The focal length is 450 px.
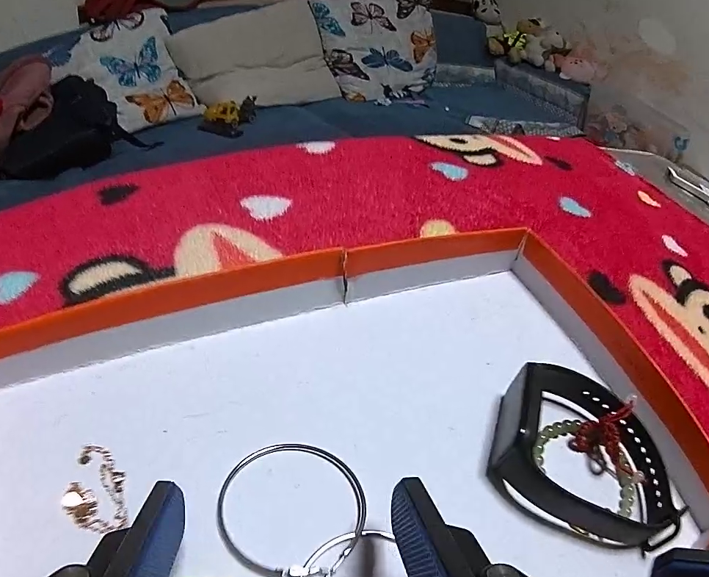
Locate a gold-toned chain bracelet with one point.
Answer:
(95, 492)

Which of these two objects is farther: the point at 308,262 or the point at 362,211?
the point at 362,211

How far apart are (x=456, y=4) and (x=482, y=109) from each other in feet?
3.15

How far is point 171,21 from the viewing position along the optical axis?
4.353 ft

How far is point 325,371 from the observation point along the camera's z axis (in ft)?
0.60

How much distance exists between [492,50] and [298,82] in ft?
3.85

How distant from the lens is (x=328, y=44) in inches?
63.14

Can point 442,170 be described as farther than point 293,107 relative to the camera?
No

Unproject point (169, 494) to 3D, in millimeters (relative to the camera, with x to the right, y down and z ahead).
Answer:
(-47, 52, 99)

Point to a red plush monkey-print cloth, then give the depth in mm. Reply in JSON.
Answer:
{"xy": [360, 190], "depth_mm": 314}

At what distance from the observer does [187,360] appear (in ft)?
0.58

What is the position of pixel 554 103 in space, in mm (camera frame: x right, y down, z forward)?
(944, -888, 1845)

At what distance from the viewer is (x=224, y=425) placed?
0.16m

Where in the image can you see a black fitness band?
[517, 430]

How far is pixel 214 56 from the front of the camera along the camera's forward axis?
1409 mm

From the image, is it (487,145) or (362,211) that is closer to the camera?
(362,211)

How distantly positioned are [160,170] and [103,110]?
3.340 feet

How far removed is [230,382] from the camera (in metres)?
0.17

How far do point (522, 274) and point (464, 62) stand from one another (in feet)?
7.18

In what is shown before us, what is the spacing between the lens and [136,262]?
231 millimetres
